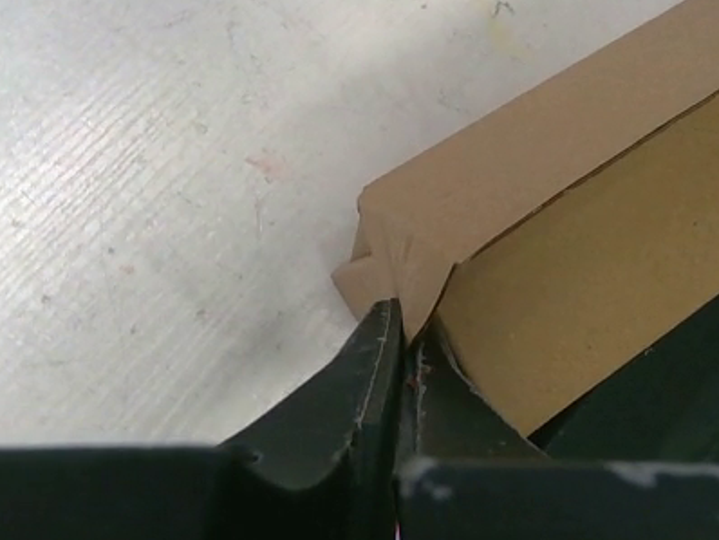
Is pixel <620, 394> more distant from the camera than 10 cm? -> Yes.
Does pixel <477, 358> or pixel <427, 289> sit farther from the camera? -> Pixel <477, 358>.
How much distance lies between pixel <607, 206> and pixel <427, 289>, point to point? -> ~6.2 cm.
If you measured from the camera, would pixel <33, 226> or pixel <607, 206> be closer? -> Pixel <607, 206>.
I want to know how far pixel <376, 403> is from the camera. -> ~9.3 cm.
